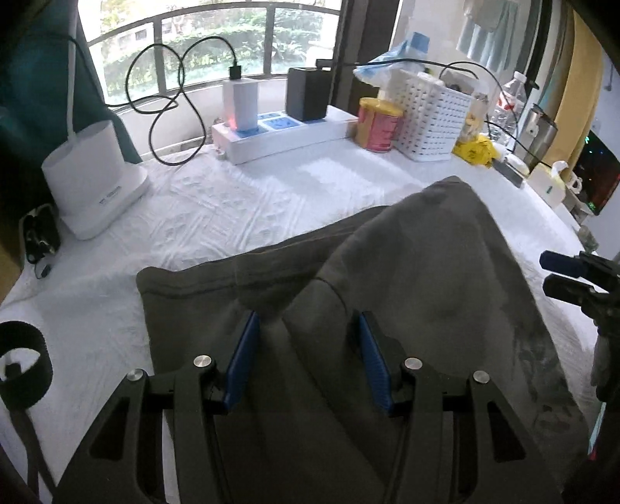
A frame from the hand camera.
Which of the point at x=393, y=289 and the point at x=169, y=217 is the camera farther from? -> The point at x=169, y=217.
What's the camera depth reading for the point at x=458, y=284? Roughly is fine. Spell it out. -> One hundred thirty-four millimetres.
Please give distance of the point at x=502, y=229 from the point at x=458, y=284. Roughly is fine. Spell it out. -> One hundred sixty-five millimetres.
